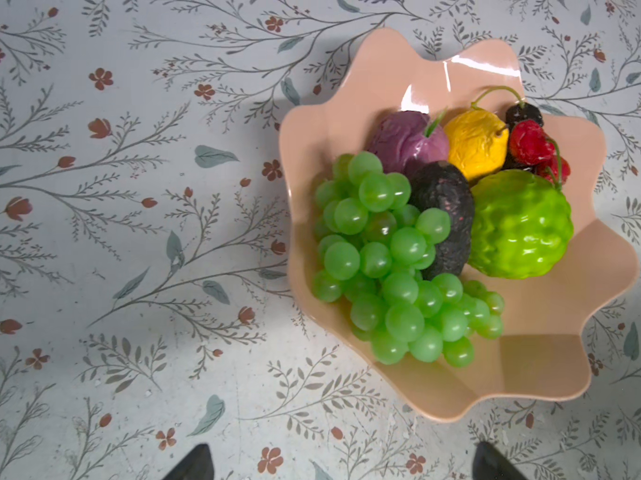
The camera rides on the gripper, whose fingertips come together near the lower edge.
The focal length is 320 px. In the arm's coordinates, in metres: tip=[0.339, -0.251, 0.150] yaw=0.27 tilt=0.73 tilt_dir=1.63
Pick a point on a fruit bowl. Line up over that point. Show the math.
Fruit bowl: pixel (533, 363)
Where the gripper would land: (301, 406)
Error right in the image ~ 0.147 m
Error up in the image ~ 0.027 m
Image right, in the arm's axes = (cos(yaw), sin(yaw)) = (cos(0.27), sin(0.27)) = (0.964, 0.267)
Image up, in the arm's axes = (-sin(yaw), cos(yaw)) = (-0.267, 0.964)
Move = error right * image right + error up * image up = 0.147 * (0.964, 0.267) + 0.027 * (-0.267, 0.964) = (0.134, 0.065) m
Goal = tip + move = (0.339, -0.251) + (0.134, 0.065) = (0.473, -0.186) m
Length of the move = sqrt(0.134**2 + 0.065**2) = 0.149 m
Lined up before moving (within 0.02 m)? 0.149 >= 0.02, so no
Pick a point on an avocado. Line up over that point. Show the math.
Avocado: pixel (439, 182)
Where the gripper would land: (301, 406)
Error right in the image ~ 0.066 m
Error up in the image ~ 0.120 m
Image right, in the arm's axes = (cos(yaw), sin(yaw)) = (cos(0.27), sin(0.27)) = (0.964, 0.267)
Image up, in the arm's axes = (-sin(yaw), cos(yaw)) = (-0.267, 0.964)
Move = error right * image right + error up * image up = 0.066 * (0.964, 0.267) + 0.120 * (-0.267, 0.964) = (0.032, 0.133) m
Goal = tip + move = (0.339, -0.251) + (0.032, 0.133) = (0.371, -0.118) m
Length of the move = sqrt(0.032**2 + 0.133**2) = 0.137 m
Lined up before moving (within 0.02 m)? 0.137 >= 0.02, so no
